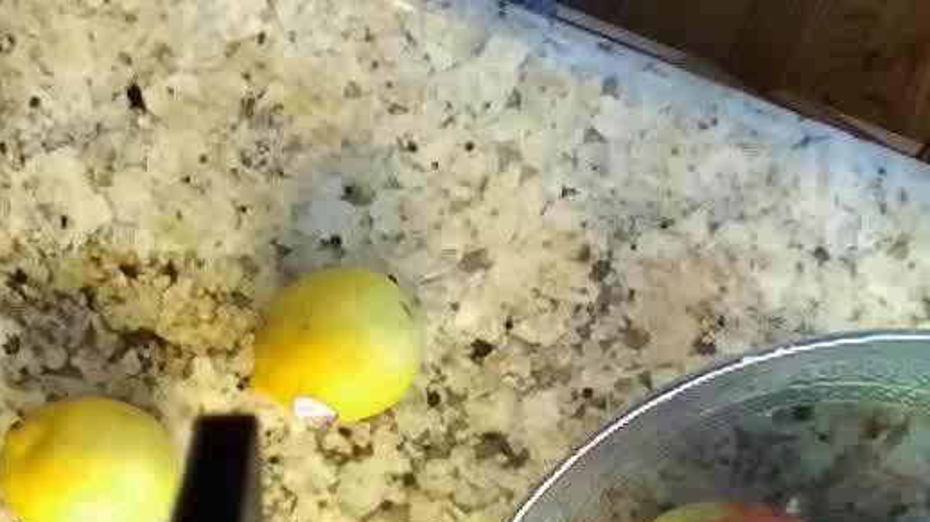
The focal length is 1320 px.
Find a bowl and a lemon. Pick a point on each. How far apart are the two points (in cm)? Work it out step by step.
Bowl: pixel (828, 427), depth ≈ 51.9 cm
Lemon: pixel (342, 338), depth ≈ 47.9 cm
Difference in the image plane ≈ 19.4 cm
Depth difference = 51.9 − 47.9 = 4.0 cm
Total distance = √(difference in the image plane² + depth difference²) = √(19.4² + 4.0²) = 19.8 cm
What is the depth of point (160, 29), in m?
0.507
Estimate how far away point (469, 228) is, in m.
0.516
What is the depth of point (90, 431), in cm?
50.8
